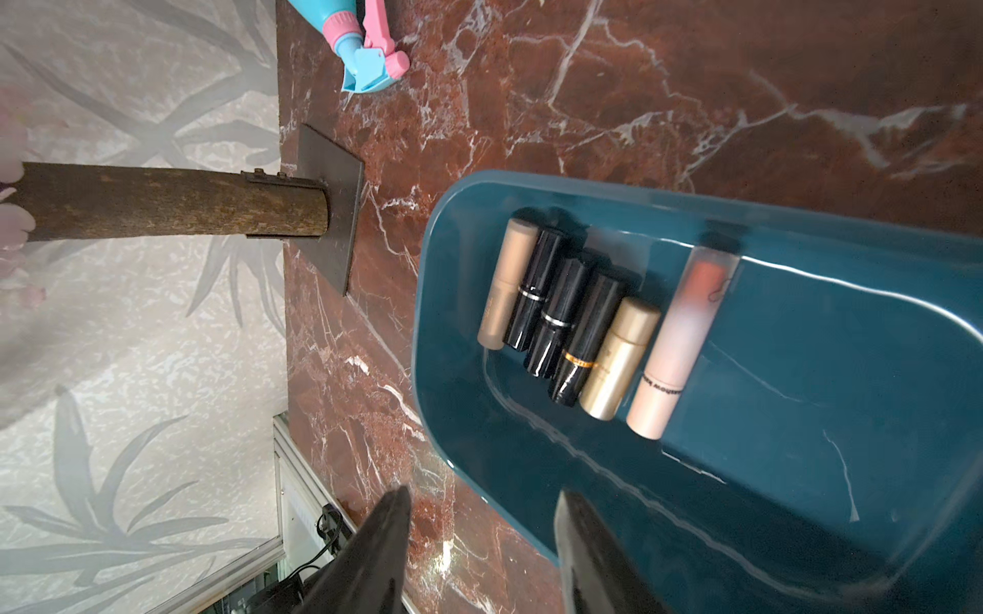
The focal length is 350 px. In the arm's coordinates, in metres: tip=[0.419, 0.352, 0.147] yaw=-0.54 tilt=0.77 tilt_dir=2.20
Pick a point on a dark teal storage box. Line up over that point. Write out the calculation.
Dark teal storage box: pixel (800, 500)
Where the gripper would land: (634, 379)
Gap right in the picture ≈ 0.070 m
Gap up in the picture ≈ -0.039 m
Picture right, in the arm's axes = (cos(yaw), sin(yaw)) = (cos(-0.54), sin(-0.54)) = (0.858, -0.514)
Picture up, in the arm's axes = (-sin(yaw), cos(yaw)) = (0.514, 0.858)
Move = gap right × picture right + gap up × picture up = 0.070 × (0.858, -0.514) + (-0.039) × (0.514, 0.858) = (0.040, -0.069) m
Target = tip + move = (0.419, 0.352) + (0.040, -0.069) = (0.459, 0.283) m
Length of the move = √(0.040² + (-0.069)²) = 0.080 m
Lined up before the move (within 0.02 m)? 0.080 ≥ 0.02, so no
